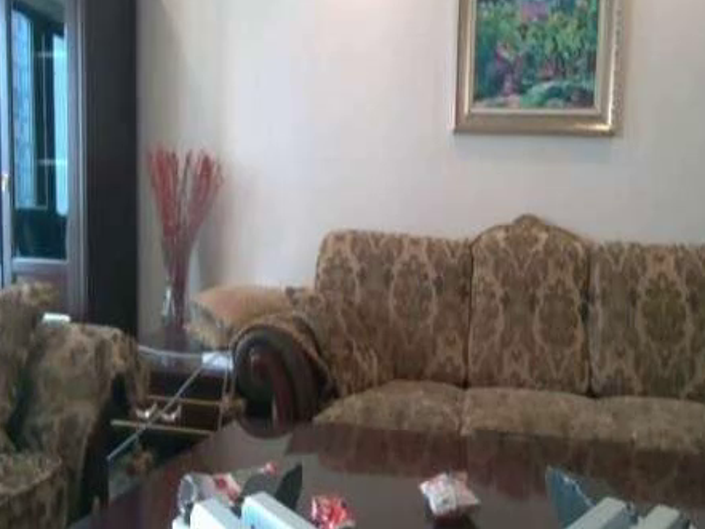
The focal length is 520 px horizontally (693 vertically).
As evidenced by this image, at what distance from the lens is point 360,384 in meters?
2.064

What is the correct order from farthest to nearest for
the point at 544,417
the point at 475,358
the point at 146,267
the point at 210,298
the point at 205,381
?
the point at 146,267 → the point at 210,298 → the point at 475,358 → the point at 205,381 → the point at 544,417

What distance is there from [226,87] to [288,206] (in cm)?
61.7

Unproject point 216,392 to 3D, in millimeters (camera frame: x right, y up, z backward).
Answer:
(-534, -381, -2089)

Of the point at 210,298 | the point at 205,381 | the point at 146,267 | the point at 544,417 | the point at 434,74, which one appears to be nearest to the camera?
the point at 544,417

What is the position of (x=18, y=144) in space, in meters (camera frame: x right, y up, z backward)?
(-1.700, 0.454, -2.839)

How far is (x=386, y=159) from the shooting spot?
278.6 centimetres

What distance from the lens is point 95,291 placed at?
9.185 ft

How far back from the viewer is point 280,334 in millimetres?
1962

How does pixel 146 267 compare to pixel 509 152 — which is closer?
pixel 509 152

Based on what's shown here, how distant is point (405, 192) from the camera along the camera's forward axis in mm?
2760

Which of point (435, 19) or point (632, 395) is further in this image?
point (435, 19)

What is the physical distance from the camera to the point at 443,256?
95.66 inches

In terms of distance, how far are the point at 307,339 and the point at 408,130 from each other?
1.153 meters

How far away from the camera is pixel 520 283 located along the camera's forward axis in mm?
2325

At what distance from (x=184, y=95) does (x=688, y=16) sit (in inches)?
104.49

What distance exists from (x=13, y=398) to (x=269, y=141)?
1.736 m

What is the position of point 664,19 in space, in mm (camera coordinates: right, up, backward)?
(1529, 902, -2469)

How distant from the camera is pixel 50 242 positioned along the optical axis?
110.29 inches

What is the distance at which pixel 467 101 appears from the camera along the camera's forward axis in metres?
2.677

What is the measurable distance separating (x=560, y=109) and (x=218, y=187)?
1865mm

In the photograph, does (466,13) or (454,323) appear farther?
(466,13)

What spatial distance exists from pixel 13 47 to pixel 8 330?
6.012 ft
